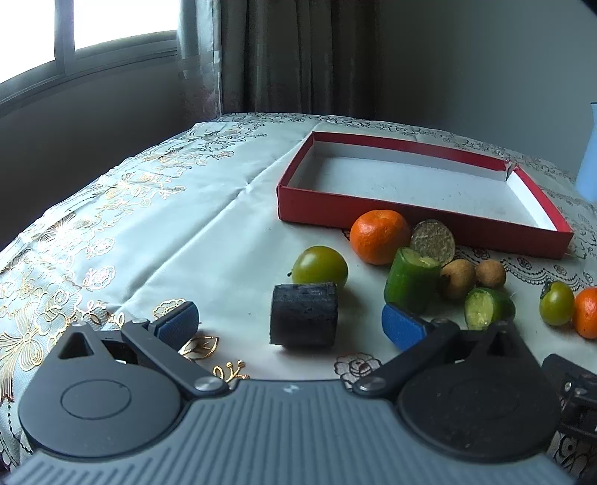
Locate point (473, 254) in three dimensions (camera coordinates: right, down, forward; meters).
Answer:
(0.163, 0.016, 0.210)

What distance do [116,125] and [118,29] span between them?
32.4 centimetres

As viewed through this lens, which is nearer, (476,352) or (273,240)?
(476,352)

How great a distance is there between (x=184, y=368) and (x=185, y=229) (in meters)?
0.196

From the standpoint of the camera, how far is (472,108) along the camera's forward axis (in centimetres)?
91.3

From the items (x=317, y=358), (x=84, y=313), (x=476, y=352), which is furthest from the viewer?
(x=84, y=313)

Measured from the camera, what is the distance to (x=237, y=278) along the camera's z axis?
19.5 cm

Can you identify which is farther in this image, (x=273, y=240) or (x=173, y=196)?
(x=173, y=196)

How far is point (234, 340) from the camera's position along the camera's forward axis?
148 mm

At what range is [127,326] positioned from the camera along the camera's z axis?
0.088m

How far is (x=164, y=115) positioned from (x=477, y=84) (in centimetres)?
121.6

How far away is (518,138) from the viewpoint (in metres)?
0.817

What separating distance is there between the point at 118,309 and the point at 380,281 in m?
0.187

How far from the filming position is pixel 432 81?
3.230 feet

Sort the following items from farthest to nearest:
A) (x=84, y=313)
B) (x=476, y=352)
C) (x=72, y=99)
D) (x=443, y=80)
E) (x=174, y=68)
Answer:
(x=443, y=80) → (x=174, y=68) → (x=72, y=99) → (x=84, y=313) → (x=476, y=352)

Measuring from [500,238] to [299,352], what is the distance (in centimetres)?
20.5

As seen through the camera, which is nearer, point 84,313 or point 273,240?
point 84,313

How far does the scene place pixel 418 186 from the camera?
0.309 m

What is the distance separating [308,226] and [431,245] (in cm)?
11.0

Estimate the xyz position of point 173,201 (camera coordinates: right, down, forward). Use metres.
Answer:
(-0.133, -0.040, 0.293)

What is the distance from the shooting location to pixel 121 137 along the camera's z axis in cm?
68.9

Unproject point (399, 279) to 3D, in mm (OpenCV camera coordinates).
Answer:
(66, 26, 161)

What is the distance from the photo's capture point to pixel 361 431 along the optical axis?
0.045m
